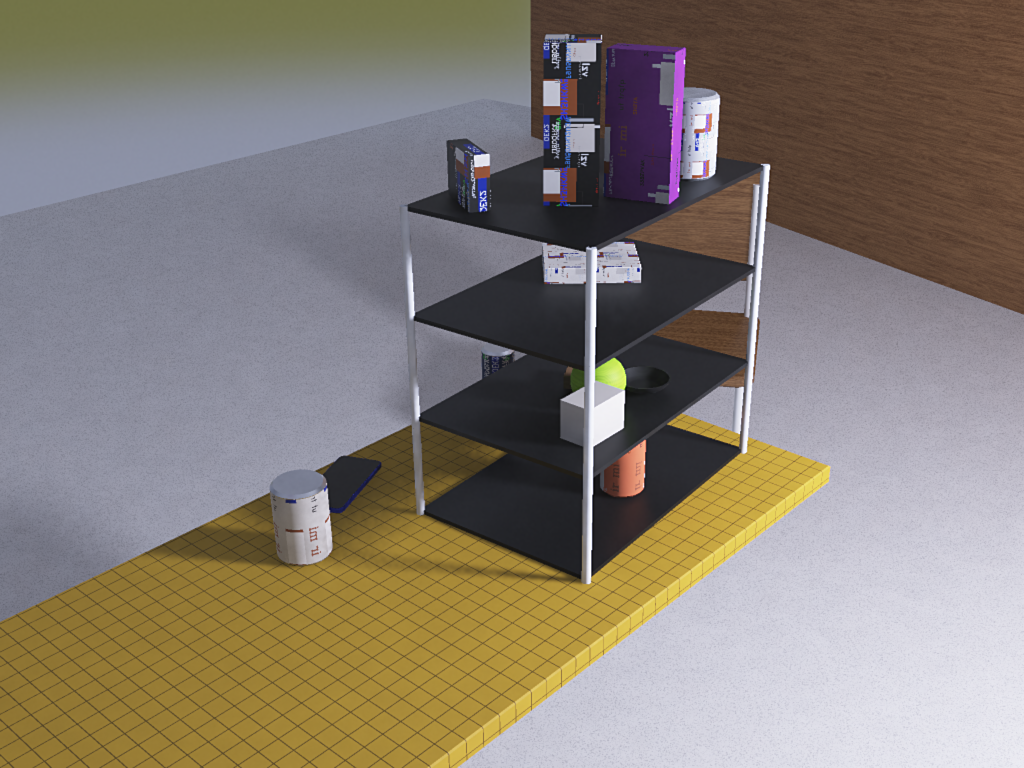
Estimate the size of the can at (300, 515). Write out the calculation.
True span ≈ 12.5 cm
Edges: (296, 470), (306, 565)
Span in pixels = √((306 − 296)² + (565 − 470)²) = 96 px
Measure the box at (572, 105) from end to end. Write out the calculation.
True span ≈ 20.5 cm
Edges: (572, 34), (572, 205)
Span in pixels = 205 − 34 = 171 px
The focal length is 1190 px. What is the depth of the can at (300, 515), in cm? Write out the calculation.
Distance = focal length × true span / span in pixels = 1190 × 12.5 / 96 = 154.9 cm
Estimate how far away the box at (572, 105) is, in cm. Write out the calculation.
Distance = focal length × true span / span in pixels = 1190 × 20.5 / 171 = 142.7 cm
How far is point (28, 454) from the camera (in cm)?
349.8
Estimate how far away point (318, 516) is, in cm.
155.4
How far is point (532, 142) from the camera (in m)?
6.76
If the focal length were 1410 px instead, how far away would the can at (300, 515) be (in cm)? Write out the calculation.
Distance = focal length × true span / span in pixels = 1410 × 12.5 / 96 = 183.6 cm
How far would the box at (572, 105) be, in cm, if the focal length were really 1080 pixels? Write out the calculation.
Distance = focal length × true span / span in pixels = 1080 × 20.5 / 171 = 129.5 cm
